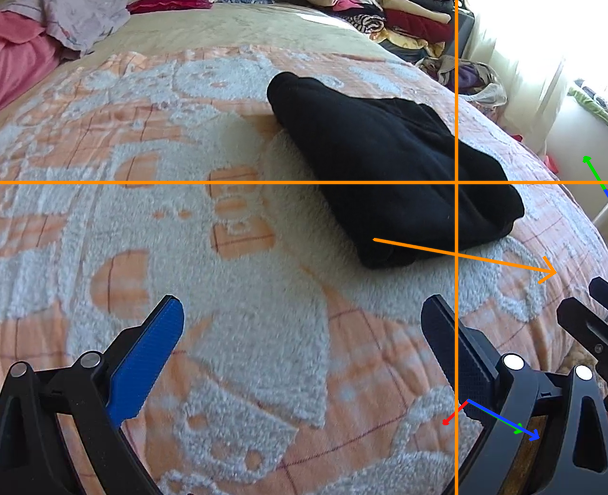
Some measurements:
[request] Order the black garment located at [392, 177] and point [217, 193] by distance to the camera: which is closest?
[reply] In the comparison between the black garment located at [392, 177] and point [217, 193], the closer to the camera is the black garment located at [392, 177].
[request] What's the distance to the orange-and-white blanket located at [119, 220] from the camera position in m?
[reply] In this image, the depth of the orange-and-white blanket located at [119, 220] is roughly 0.200 metres.
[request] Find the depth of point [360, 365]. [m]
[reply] Point [360, 365] appears at a camera distance of 0.169 metres.
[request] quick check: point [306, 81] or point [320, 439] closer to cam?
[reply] Of point [306, 81] and point [320, 439], nearest the camera position is point [320, 439].
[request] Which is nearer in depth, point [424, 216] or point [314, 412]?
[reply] Of the two, point [424, 216] and point [314, 412], the one nearest the camera is point [314, 412].
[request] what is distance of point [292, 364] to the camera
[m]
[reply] Measured from the camera, point [292, 364] is 0.162 metres away.
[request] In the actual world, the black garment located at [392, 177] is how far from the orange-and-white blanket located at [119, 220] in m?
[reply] As the crow flies, the black garment located at [392, 177] to the orange-and-white blanket located at [119, 220] is 0.210 metres.
